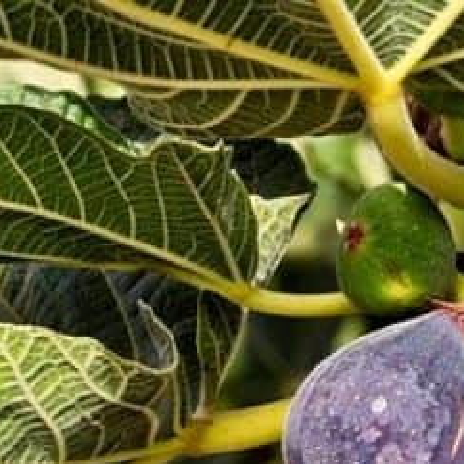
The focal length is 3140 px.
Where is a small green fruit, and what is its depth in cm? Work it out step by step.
Location: (395, 252)
Opposite edges: (394, 185), (397, 313)
Span in the image = √((397 − 394)² + (313 − 185)²) = 128 px
True span ≈ 2.9 cm
Distance = focal length × true span / span in the image = 3140 × 2.9 / 128 = 71.1 cm
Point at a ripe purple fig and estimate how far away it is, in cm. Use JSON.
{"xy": [395, 436], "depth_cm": 66.1}
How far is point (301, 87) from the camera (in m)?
0.697
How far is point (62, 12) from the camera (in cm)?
68.6
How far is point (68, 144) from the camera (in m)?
0.691
